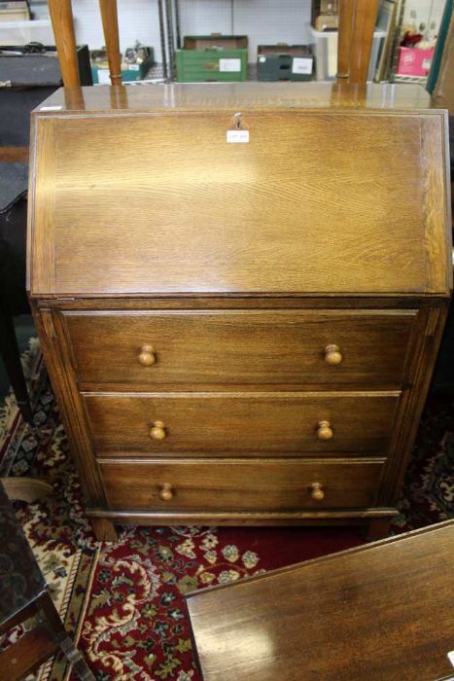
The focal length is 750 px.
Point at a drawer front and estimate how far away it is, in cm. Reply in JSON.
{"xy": [239, 348], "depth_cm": 142.4}
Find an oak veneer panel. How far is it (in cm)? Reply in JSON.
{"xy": [238, 204], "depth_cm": 136.8}
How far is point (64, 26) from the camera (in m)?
1.476
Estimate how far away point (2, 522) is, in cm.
131.5
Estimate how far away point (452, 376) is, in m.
2.120
